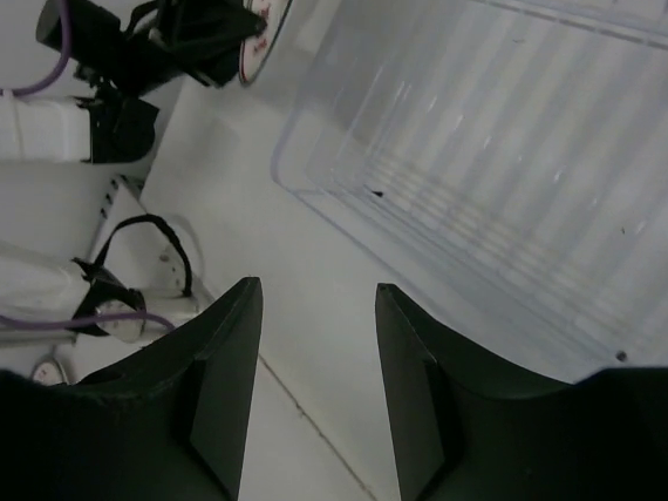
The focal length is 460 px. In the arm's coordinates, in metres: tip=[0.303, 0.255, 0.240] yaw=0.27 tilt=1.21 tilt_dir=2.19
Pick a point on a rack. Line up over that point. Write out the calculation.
Rack: pixel (493, 110)
Where the gripper would land: (552, 310)
Offset right in the picture ≈ -0.026 m
Offset up in the picture ≈ 0.163 m
Picture right, in the arm's axes = (cos(yaw), sin(yaw)) = (cos(0.27), sin(0.27)) = (0.964, 0.267)
Picture up, in the arm's axes = (-sin(yaw), cos(yaw)) = (-0.267, 0.964)
Move = offset right × picture right + offset up × picture up = -0.026 × (0.964, 0.267) + 0.163 × (-0.267, 0.964) = (-0.069, 0.150) m
Target = tip + move = (0.303, 0.255) + (-0.069, 0.150) = (0.234, 0.405) m
Length of the move = √((-0.069)² + 0.150²) = 0.165 m
Lined up already (within 0.02 m)? 0.165 ≥ 0.02, so no
